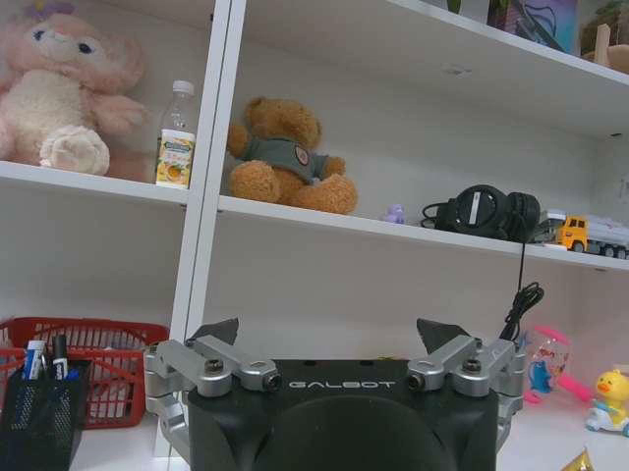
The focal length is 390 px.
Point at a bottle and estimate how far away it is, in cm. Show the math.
Pixel: (182, 141)
Edge pixels: (160, 131), (194, 136)
Apparent size = √((194 - 160)² + (136 - 131)²) = 34 px
True size ≈ 4.4 cm
Depth = focal length × true size / apparent size = 390 × 4.4 / 34 = 50.5 cm
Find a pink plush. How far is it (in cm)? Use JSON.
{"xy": [71, 71], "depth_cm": 54.9}
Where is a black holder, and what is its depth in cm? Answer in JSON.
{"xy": [42, 424], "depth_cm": 42.3}
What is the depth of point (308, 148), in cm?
70.4
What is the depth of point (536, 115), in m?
0.900
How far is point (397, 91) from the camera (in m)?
0.830
